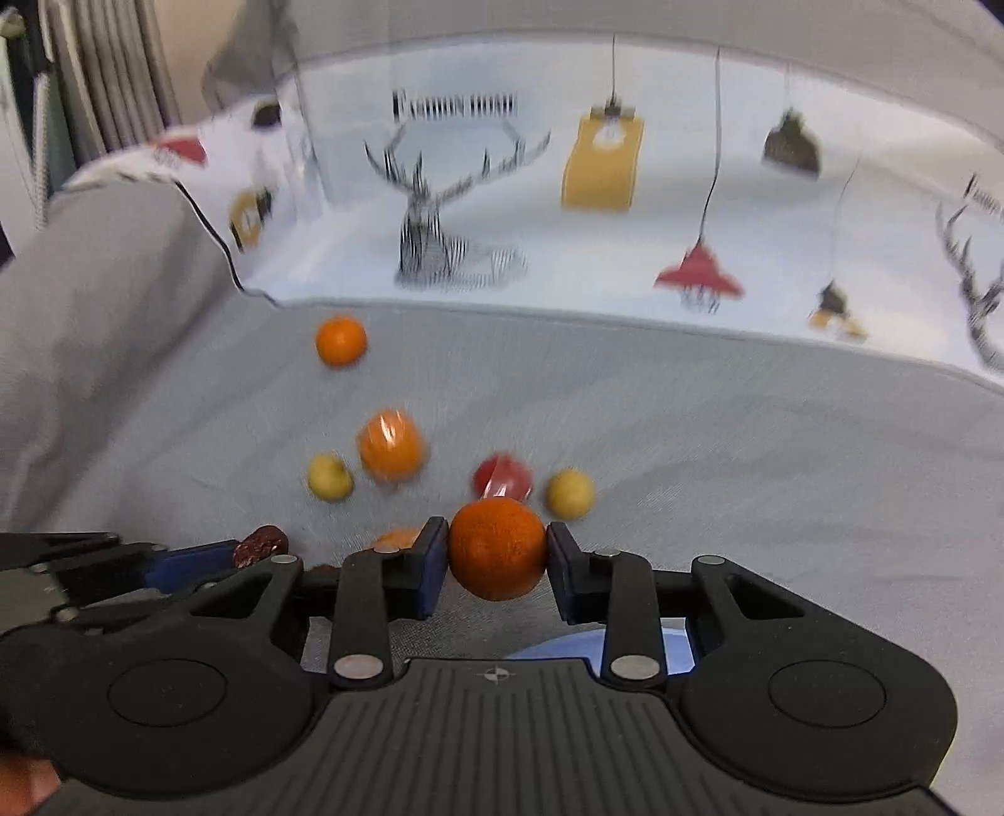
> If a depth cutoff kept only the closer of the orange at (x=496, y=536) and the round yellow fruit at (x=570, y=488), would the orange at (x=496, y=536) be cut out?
no
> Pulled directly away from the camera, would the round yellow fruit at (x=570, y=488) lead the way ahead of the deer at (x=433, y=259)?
no
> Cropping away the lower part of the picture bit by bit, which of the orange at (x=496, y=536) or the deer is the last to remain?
the deer
